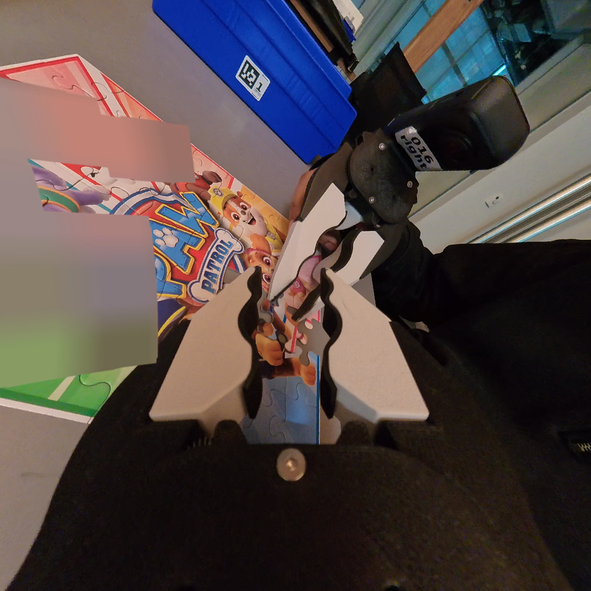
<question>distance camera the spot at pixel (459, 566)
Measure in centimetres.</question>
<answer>approximately 3.8 cm</answer>
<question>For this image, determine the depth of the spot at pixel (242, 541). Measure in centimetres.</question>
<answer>approximately 4.1 cm</answer>
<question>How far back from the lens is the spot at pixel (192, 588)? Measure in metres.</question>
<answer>approximately 0.037 m</answer>
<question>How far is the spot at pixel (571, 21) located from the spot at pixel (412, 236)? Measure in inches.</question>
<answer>approximately 179.2 in</answer>
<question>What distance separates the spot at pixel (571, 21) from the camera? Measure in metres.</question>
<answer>approximately 2.628 m</answer>
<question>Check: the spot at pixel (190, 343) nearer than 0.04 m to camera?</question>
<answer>no</answer>
